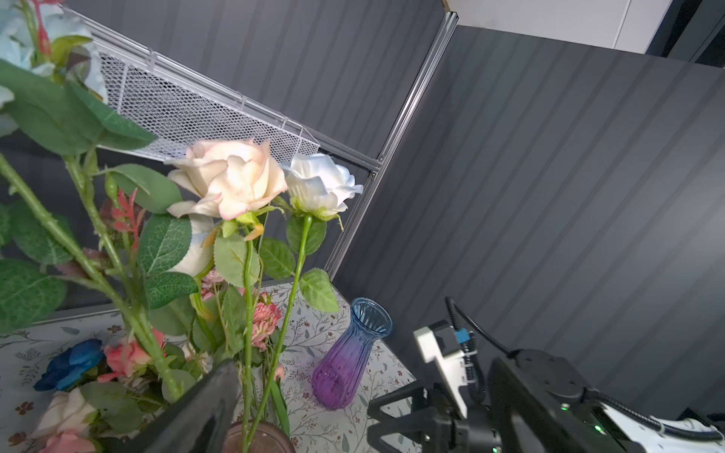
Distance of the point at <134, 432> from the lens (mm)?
About 380 millimeters.
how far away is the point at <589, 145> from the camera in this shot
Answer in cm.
About 60.2 centimeters.
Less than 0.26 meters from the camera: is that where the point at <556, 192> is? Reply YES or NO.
NO.
